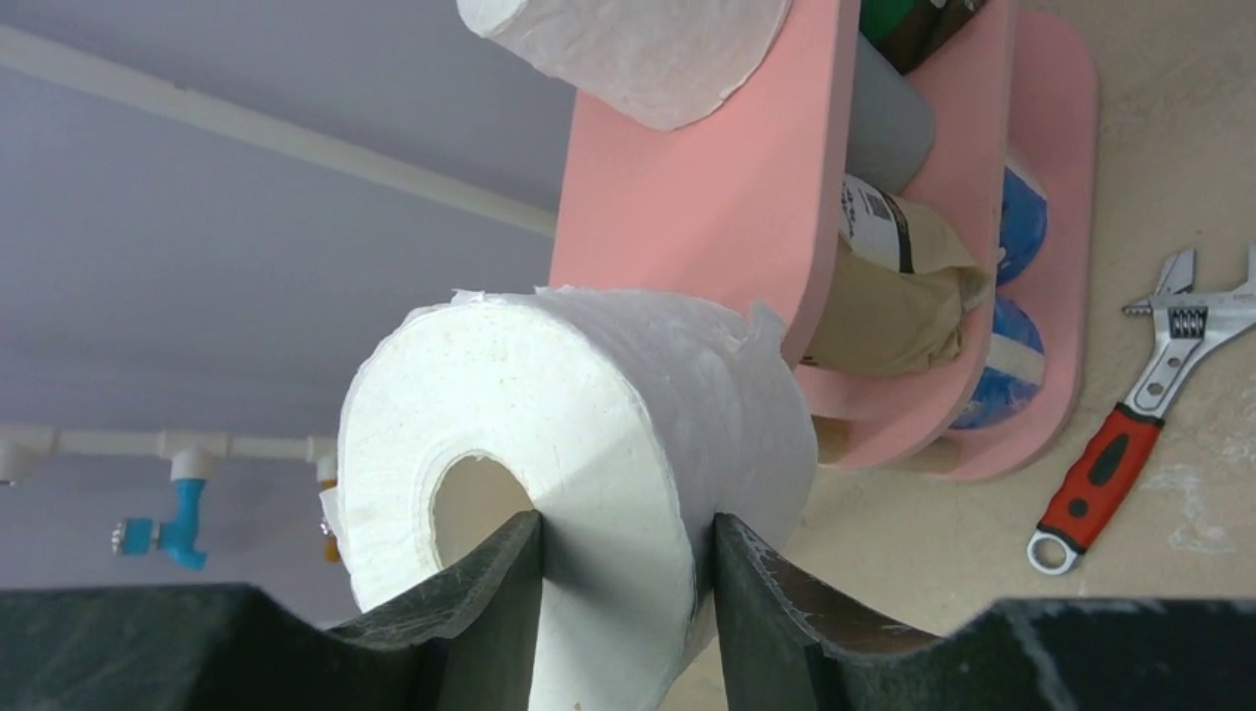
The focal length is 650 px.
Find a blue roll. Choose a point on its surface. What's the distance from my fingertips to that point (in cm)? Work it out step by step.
Where the fingertips would meet: pixel (629, 522), depth: about 14.6 cm
Blue roll: pixel (1009, 384), depth: about 43.4 cm
Ahead = object depth - fingertip depth = 43.4 - 14.6 = 28.8 cm
Right of the fingertips: about 25.4 cm
Down from the fingertips: about -2.2 cm
Total distance = sqrt(ahead^2 + right^2 + down^2) = sqrt(28.8^2 + 25.4^2 + (-2.2)^2) = 38.5 cm
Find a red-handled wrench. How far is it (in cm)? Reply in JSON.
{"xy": [1201, 319], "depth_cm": 42.1}
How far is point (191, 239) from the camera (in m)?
0.590
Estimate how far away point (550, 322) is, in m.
0.134
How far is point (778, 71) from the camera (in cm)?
26.7
